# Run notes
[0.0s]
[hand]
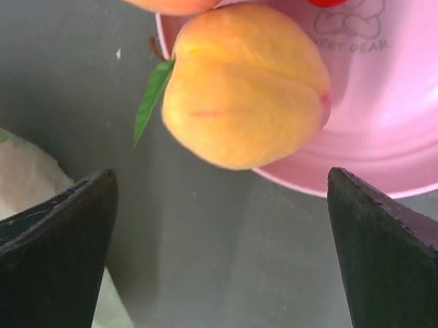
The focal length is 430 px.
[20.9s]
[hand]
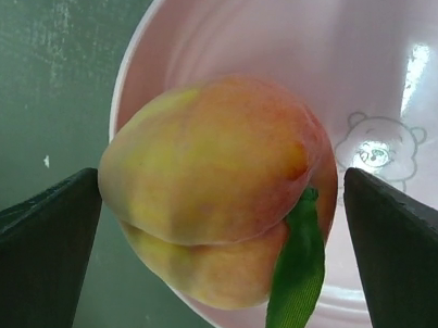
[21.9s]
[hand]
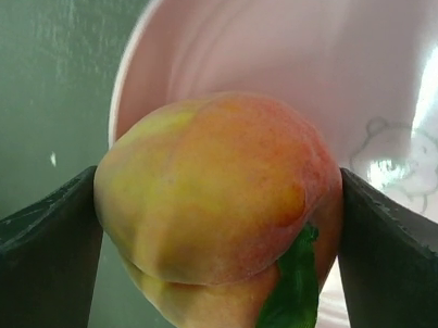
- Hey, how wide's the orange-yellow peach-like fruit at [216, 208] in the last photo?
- The orange-yellow peach-like fruit at [216, 208] in the last photo has a width of 6.6 cm.
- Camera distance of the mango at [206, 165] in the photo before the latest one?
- The estimated depth of the mango at [206, 165] in the photo before the latest one from the camera is 11.2 cm.
